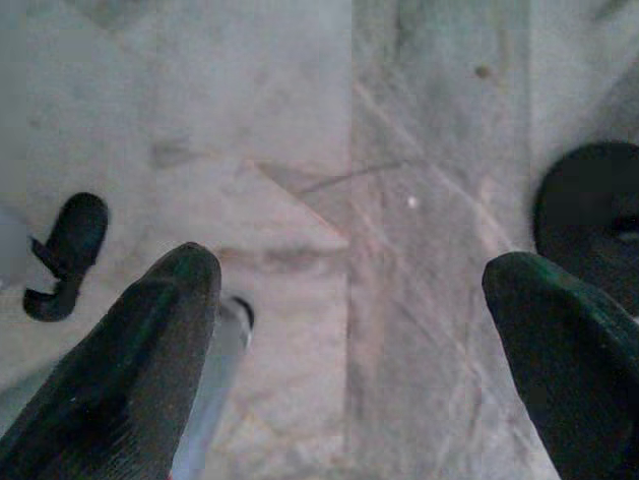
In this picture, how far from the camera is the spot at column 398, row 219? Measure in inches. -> 26.7 in
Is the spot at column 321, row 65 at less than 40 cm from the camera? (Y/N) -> N
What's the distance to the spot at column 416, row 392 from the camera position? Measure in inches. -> 26.6 in
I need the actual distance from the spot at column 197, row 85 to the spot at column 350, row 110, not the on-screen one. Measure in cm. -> 24.9 cm
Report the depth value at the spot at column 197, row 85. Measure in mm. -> 649 mm
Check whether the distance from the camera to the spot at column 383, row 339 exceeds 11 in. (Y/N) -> Y
